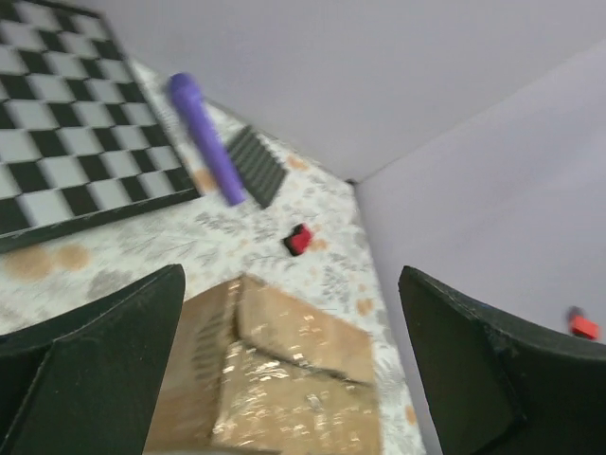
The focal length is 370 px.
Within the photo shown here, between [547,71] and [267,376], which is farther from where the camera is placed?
[547,71]

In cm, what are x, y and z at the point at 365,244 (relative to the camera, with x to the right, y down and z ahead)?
(17.7, 3.3, 93.5)

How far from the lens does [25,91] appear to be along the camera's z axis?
403 mm

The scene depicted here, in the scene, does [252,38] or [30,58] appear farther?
[252,38]

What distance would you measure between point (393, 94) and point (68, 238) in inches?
26.92

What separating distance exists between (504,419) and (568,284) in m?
0.776

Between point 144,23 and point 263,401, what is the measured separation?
588 mm

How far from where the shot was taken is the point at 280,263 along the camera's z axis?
0.645m

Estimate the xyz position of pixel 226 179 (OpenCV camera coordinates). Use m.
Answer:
(-0.111, -0.082, 0.598)

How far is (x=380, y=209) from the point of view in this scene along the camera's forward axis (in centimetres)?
100.9

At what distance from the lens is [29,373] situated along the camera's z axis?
0.064 meters

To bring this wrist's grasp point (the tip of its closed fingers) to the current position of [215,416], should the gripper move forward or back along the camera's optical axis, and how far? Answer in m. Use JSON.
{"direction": "forward", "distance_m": 0.046}

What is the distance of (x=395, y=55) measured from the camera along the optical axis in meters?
0.714

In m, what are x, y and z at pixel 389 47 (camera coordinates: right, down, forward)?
(0.177, -0.345, 0.696)

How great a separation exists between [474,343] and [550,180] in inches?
32.43

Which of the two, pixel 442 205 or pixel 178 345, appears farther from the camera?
pixel 442 205

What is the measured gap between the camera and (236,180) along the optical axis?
1.988 ft

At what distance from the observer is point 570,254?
27.48 inches

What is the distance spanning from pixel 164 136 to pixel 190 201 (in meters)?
0.101

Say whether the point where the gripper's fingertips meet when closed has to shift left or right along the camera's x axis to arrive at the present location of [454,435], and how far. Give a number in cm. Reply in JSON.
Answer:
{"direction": "right", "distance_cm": 4.5}

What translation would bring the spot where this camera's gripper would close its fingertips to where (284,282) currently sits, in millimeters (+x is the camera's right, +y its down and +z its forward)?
(-18, 69, 485)

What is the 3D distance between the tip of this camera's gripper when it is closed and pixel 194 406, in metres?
0.113

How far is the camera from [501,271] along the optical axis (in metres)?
0.774

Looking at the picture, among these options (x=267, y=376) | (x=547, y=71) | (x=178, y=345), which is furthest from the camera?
(x=547, y=71)

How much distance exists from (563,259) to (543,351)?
2.592 feet

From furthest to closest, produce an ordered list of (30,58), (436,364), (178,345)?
(30,58), (178,345), (436,364)

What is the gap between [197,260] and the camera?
20.16 inches
